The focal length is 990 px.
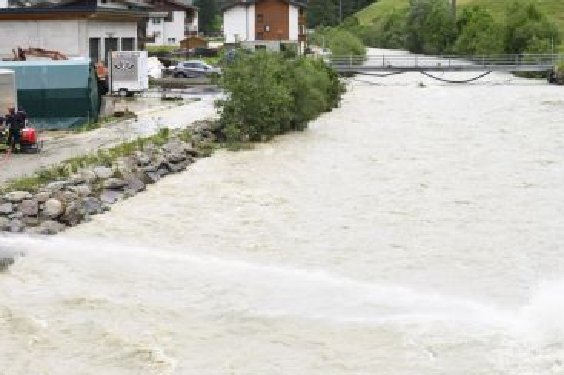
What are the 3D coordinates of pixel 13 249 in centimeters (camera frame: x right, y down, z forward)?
(-624, 145, 2268)

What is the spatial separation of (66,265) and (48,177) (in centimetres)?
813

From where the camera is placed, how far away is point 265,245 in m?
25.6

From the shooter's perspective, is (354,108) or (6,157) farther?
(354,108)

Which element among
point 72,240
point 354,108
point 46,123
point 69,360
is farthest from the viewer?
point 354,108

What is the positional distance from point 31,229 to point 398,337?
37.4ft

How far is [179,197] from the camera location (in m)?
32.3

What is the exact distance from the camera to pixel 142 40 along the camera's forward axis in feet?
258

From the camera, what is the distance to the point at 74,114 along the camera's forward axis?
44573mm

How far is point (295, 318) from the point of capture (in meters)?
18.6

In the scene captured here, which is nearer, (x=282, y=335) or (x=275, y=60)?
(x=282, y=335)

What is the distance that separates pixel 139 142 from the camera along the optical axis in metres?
39.2

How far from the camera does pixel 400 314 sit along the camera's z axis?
61.6 feet

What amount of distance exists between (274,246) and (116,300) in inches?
257

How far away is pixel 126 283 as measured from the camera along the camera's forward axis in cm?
2095

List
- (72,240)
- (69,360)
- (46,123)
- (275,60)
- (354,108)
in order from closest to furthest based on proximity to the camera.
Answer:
(69,360)
(72,240)
(46,123)
(275,60)
(354,108)

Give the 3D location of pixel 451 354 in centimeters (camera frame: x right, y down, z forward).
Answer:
(271, 269, 1652)

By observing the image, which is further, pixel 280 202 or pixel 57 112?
pixel 57 112

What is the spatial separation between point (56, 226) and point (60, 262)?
3436 millimetres

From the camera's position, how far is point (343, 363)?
16072mm

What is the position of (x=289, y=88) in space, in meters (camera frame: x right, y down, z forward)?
(0.37, -5.20, 51.96)

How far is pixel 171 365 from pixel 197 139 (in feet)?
96.4

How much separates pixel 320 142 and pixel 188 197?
1689 cm
